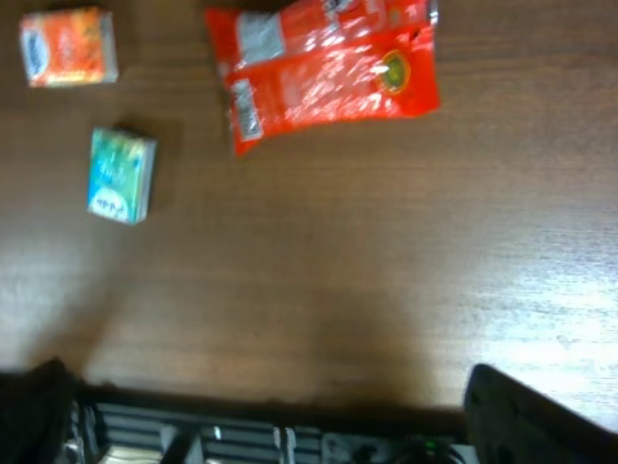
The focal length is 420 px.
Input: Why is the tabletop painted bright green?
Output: It isn't green; it's brown.
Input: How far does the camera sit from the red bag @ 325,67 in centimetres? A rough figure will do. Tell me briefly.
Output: Roughly 30 cm from the viewpoint.
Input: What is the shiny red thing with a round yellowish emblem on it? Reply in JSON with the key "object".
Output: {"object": "plastic packet"}
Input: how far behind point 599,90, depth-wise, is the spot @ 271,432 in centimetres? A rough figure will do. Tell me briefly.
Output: 11 cm more distance.
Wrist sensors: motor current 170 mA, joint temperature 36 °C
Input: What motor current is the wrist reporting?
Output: The motor current is 170 mA.
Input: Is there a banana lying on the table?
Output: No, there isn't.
